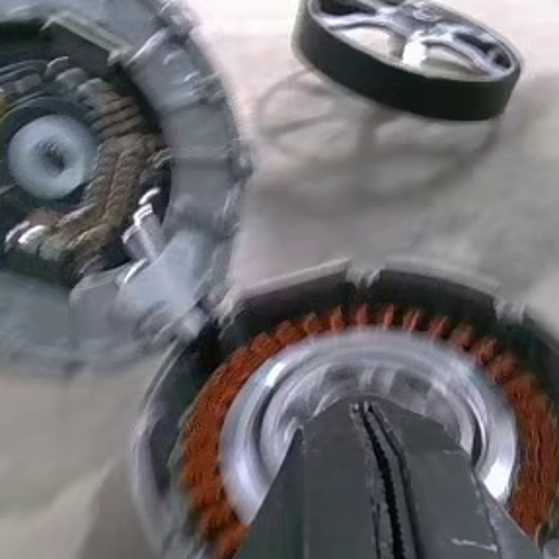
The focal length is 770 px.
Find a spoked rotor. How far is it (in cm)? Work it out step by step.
Pixel: (406, 51)
Endpoints: (297, 22), (514, 84)
Size in pixels = sqrt((514 - 297)**2 + (84 - 22)**2) = 226 px
Real size ~ 7.9 cm
Distance = focal length * real size / size in pixels = 770 * 7.9 / 226 = 26.9 cm
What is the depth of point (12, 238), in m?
0.15
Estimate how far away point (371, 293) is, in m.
0.18
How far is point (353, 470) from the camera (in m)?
0.08
